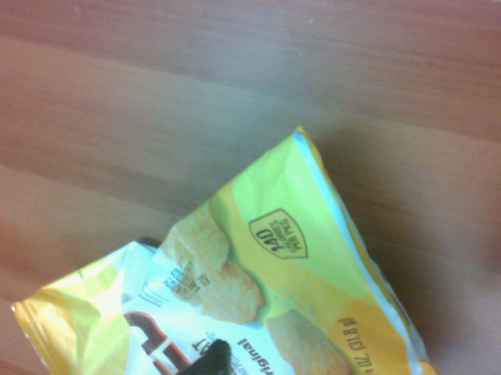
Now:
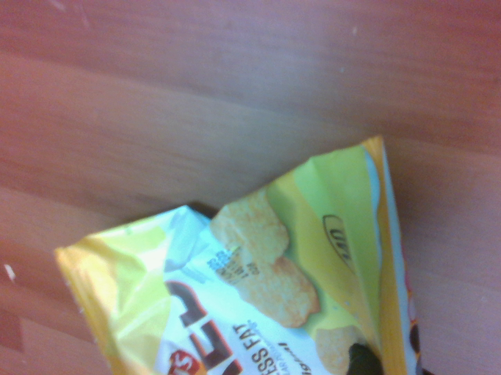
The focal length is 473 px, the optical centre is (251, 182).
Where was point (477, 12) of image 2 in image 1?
[413, 5]
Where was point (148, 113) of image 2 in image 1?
[127, 90]
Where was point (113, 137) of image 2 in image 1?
[93, 112]
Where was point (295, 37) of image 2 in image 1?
[262, 23]
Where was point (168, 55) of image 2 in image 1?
[149, 36]
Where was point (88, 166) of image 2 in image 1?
[66, 140]
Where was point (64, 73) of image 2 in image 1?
[51, 51]
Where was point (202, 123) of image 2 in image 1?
[176, 99]
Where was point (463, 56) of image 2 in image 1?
[401, 42]
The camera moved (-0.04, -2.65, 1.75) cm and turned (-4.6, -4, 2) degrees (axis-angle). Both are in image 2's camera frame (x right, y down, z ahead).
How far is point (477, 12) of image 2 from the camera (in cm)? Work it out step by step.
Same point in image 1: (413, 5)
Lens distortion: small
With the camera's turn undone = (413, 5) rotated by (4.6, 4, -2) degrees = (450, -52)
Disparity in y = -52 - 12 = -64 px
Pixels from centre = -52 - 182 = -234 px
Depth = (focal length * move down - pixels from centre * move ahead) / disparity = (473 * (-2.65) - (-234) * 1.75) / (-64) = (-1253.45 - (-409.5)) / (-64) = -843.95 / (-64) = 13.2 cm
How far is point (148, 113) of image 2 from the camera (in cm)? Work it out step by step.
Same point in image 1: (127, 90)
Lens distortion: small
With the camera's turn undone = (127, 90) rotated by (4.6, 4, -2) degrees = (156, 56)
Disparity in y = 56 - 113 = -57 px
Pixels from centre = 56 - 182 = -126 px
Depth = (focal length * move down - pixels from centre * move ahead) / disparity = (473 * (-2.65) - (-126) * 1.75) / (-57) = (-1253.45 - (-220.5)) / (-57) = -1032.95 / (-57) = 18.1 cm
